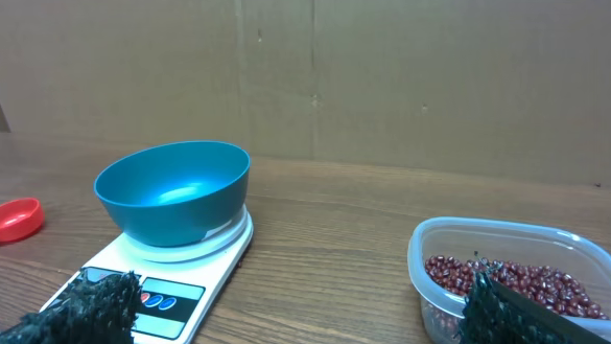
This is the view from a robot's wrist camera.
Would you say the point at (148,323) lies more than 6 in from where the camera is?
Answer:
yes
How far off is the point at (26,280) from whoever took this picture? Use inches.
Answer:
14.6 in
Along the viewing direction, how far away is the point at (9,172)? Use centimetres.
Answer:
64.5 cm
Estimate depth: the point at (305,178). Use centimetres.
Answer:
58.8 cm
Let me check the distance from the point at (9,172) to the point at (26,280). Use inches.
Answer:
15.6 in
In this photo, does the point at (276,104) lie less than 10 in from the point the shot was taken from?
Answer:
no
